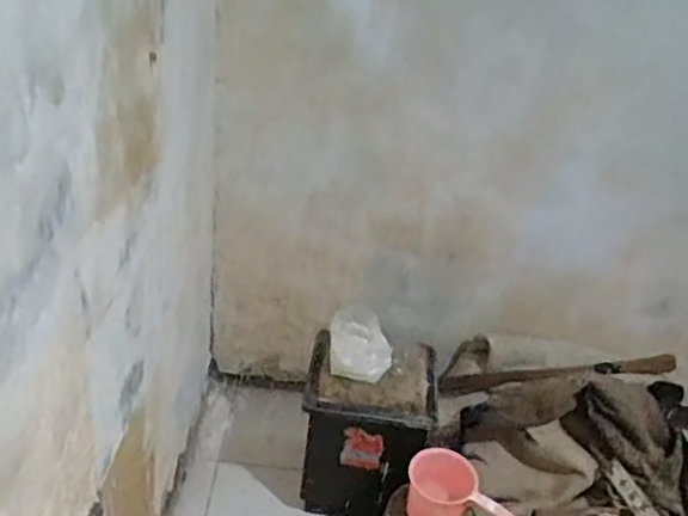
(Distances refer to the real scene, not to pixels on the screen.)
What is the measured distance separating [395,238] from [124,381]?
2.571 ft

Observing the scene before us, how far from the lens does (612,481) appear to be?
152.2 cm

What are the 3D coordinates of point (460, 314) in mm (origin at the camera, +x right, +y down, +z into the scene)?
(302, 147, 1810)

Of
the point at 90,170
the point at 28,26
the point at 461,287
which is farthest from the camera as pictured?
the point at 461,287

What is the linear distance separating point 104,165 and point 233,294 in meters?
0.902

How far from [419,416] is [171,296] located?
57.3cm

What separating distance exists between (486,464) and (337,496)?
13.99 inches

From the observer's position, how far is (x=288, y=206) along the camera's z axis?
1654 mm

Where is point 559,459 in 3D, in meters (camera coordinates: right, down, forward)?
(0.480, 0.448, 1.552)

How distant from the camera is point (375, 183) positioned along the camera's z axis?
5.185ft

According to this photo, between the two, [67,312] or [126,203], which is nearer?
[67,312]

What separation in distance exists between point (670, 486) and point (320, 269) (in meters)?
0.946

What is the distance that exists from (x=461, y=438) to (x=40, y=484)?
40.88 inches

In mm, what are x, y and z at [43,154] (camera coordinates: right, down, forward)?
(-318, -109, 738)

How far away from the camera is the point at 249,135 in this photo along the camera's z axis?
1544mm

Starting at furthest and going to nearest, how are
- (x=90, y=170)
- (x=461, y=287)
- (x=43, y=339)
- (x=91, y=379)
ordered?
1. (x=461, y=287)
2. (x=91, y=379)
3. (x=90, y=170)
4. (x=43, y=339)

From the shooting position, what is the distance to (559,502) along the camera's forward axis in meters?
1.582

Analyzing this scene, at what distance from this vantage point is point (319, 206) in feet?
5.395

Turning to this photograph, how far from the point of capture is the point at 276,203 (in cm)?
164.9

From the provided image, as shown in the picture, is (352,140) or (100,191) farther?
(352,140)

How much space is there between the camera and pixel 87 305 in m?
0.914

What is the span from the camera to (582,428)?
1.523 meters

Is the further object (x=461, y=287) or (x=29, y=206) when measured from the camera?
(x=461, y=287)
